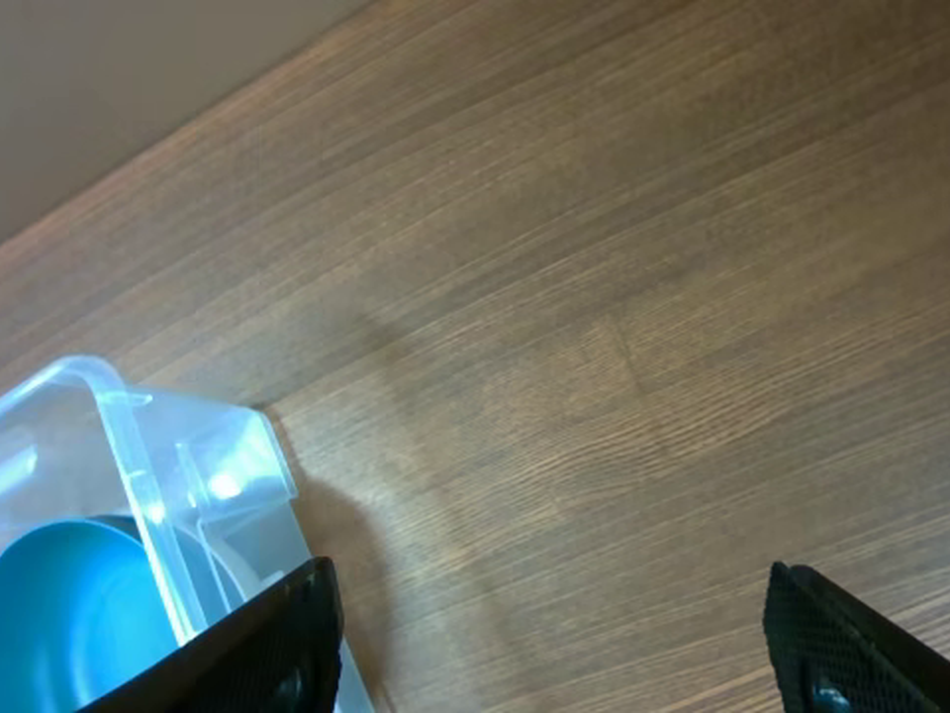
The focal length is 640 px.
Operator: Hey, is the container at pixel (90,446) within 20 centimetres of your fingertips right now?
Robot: No
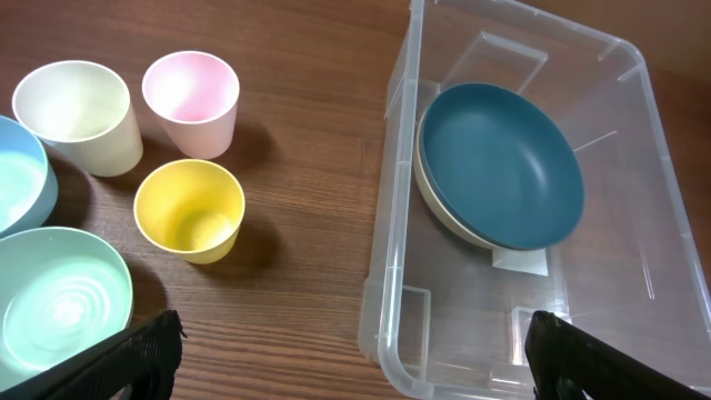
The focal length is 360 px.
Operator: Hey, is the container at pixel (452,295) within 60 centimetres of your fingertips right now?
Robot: Yes
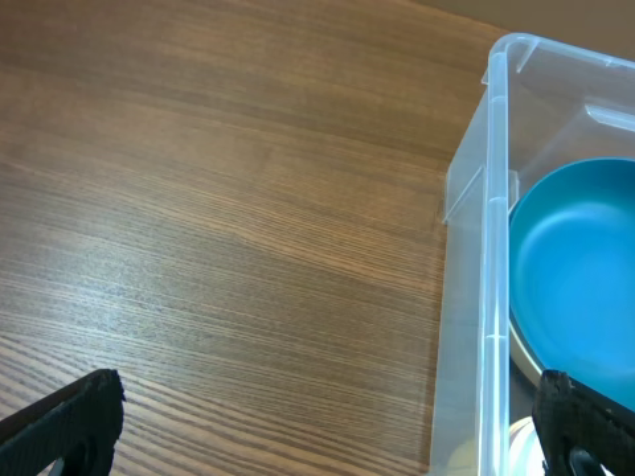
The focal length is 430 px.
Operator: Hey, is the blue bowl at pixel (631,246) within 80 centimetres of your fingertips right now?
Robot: Yes
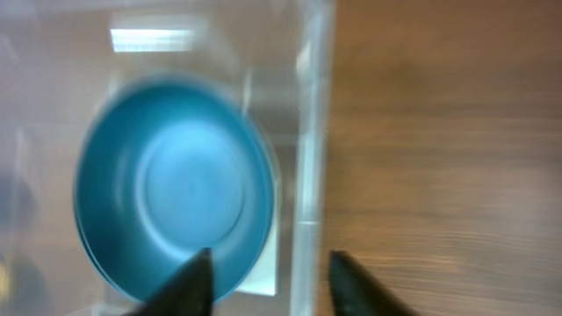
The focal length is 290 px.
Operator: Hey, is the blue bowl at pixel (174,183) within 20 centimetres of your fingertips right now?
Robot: No
